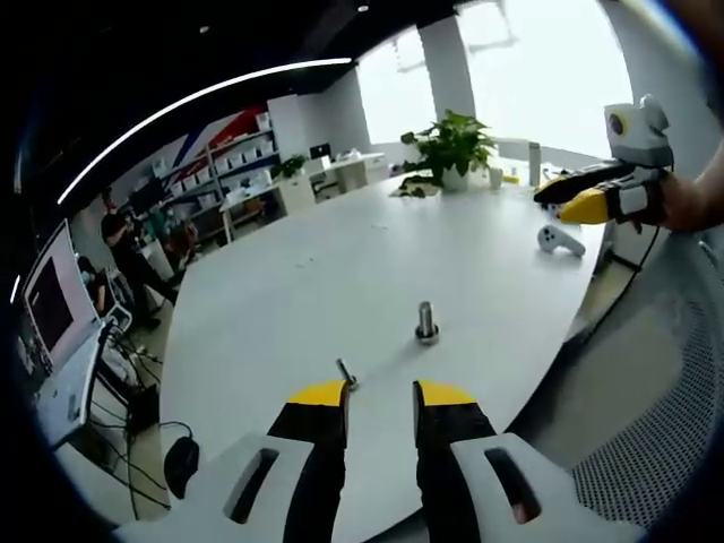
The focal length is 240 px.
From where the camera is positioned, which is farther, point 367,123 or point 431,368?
point 367,123

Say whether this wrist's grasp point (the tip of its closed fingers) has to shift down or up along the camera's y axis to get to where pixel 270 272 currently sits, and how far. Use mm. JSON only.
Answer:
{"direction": "up", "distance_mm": 61}

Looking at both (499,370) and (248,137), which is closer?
(499,370)

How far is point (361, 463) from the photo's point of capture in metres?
0.208

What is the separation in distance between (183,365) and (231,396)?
0.191 m

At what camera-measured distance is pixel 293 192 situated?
8.954ft

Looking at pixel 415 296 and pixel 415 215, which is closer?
pixel 415 296

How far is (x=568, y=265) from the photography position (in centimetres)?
41.3

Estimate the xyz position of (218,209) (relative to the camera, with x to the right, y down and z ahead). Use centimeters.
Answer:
(-338.5, -140.5, 416.0)

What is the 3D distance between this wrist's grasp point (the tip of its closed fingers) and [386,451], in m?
0.175

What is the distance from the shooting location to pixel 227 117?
11.993 feet

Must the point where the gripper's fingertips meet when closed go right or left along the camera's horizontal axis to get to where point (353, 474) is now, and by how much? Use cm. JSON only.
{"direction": "left", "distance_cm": 2.4}

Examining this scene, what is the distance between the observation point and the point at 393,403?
0.888 ft

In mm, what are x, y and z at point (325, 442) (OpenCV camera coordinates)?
(-16, 53, 61)

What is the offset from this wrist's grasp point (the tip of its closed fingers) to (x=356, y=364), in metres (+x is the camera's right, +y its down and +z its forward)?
(-0.027, 0.080, 0.208)

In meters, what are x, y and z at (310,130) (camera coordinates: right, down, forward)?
(-1.539, -3.338, 4.631)

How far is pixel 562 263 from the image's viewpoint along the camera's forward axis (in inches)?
16.67

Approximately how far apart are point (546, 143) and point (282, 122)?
200.61 inches

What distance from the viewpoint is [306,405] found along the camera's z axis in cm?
7.9

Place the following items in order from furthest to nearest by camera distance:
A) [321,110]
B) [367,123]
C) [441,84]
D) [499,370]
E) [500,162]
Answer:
[321,110] → [367,123] → [441,84] → [500,162] → [499,370]

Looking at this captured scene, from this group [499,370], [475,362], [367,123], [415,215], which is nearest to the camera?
[499,370]

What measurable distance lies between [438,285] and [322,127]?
5.729 m

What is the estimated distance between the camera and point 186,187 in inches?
139.59

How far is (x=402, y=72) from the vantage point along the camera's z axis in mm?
2569

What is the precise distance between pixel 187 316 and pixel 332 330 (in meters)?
0.489

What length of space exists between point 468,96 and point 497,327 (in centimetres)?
277.3

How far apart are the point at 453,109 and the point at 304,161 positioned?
6.762 feet
